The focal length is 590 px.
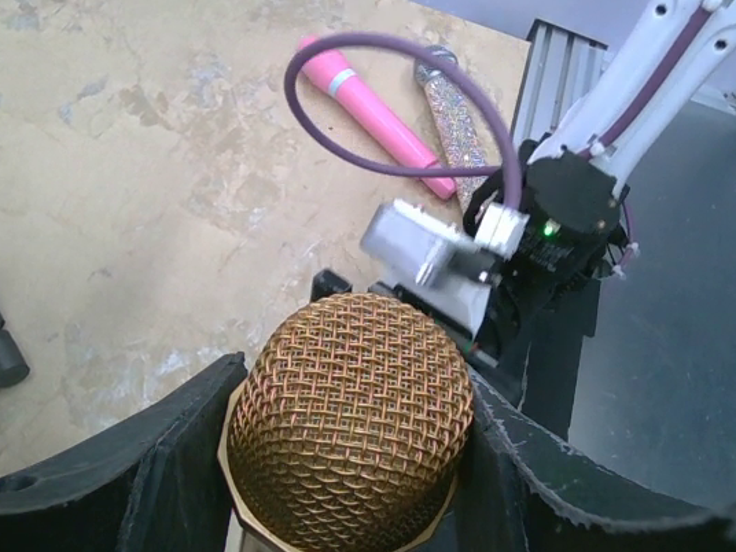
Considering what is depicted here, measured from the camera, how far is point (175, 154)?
0.606m

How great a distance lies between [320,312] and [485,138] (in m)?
0.599

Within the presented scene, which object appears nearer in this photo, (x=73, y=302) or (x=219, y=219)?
(x=73, y=302)

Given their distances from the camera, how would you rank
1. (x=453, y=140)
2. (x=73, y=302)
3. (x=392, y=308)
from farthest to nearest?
(x=453, y=140) > (x=73, y=302) > (x=392, y=308)

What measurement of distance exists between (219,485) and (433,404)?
0.042 m

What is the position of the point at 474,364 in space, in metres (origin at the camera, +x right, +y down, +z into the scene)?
(0.053, 0.044, 0.294)

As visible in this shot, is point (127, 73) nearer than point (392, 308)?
No

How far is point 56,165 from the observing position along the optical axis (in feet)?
1.909

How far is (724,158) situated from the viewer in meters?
0.703

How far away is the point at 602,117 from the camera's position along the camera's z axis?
336mm

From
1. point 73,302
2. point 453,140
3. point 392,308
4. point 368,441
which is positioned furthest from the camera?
point 453,140

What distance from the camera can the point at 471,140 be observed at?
63.5 cm

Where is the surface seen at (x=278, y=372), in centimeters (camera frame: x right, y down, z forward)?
(-1.5, 1.7, 10.1)

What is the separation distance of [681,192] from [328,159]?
0.407 meters

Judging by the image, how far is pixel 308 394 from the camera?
0.098 metres

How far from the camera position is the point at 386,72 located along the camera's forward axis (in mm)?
692

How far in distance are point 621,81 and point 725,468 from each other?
405mm

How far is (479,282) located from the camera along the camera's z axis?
0.920 feet

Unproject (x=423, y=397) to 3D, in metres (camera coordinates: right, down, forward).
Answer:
(0.010, 0.021, 0.102)

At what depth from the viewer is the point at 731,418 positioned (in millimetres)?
558

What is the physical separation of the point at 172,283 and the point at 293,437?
0.485m

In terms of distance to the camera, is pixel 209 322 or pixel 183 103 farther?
pixel 183 103

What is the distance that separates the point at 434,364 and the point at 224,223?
1.647ft
